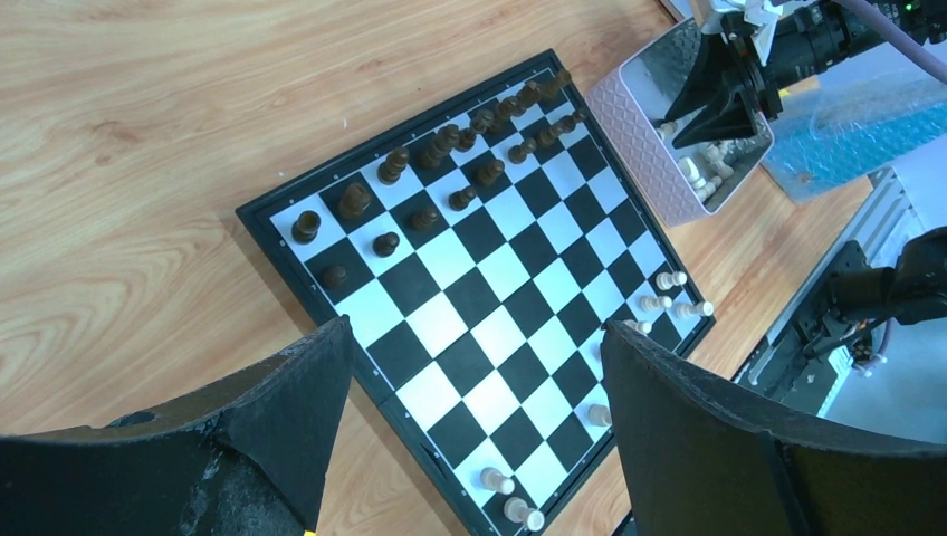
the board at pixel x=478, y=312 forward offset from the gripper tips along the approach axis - 12.9 centimetres
